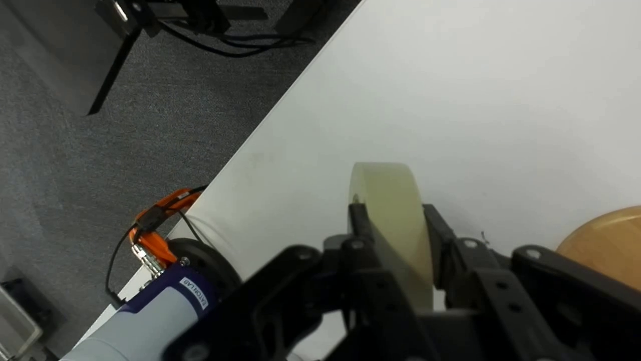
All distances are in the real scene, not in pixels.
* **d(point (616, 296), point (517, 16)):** 10 inches
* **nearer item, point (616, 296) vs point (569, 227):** point (616, 296)
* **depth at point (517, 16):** 11 inches
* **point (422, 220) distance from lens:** 6 inches
